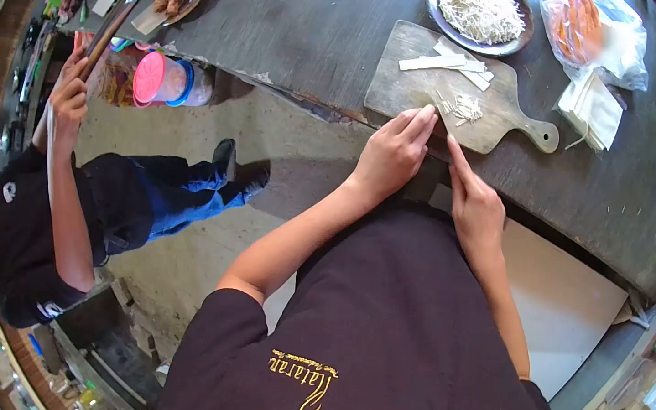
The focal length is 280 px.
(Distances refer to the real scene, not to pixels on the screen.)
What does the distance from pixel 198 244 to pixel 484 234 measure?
68.51 inches

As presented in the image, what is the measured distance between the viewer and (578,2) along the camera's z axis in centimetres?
22.8

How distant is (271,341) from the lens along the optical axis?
246mm

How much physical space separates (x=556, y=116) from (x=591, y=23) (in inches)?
8.38

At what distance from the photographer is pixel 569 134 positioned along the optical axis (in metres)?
0.336

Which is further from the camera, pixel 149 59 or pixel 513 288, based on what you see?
pixel 149 59

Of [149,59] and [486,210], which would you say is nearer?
[486,210]

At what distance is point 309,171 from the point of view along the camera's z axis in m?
1.472

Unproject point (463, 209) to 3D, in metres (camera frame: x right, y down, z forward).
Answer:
(0.177, 0.006, 0.339)

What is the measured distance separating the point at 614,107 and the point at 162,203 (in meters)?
1.232

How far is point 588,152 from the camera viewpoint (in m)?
0.333

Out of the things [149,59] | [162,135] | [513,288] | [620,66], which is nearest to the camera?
[620,66]

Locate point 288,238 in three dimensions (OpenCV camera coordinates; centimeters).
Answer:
(-5.6, 4.6, 38.5)

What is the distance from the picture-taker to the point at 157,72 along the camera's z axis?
3.527ft

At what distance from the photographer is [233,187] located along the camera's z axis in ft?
4.688

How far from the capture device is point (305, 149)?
1.459m

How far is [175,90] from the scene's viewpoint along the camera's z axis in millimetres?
1281

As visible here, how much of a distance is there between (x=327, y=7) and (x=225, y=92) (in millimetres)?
1288

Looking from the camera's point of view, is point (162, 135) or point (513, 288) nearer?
point (513, 288)

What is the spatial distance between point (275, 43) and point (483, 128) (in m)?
0.372

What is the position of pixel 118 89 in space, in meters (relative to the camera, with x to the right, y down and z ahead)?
(-1.333, -0.694, 1.264)

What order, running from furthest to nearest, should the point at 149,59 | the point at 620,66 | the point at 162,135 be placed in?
1. the point at 162,135
2. the point at 149,59
3. the point at 620,66

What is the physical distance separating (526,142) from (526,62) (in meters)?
0.143
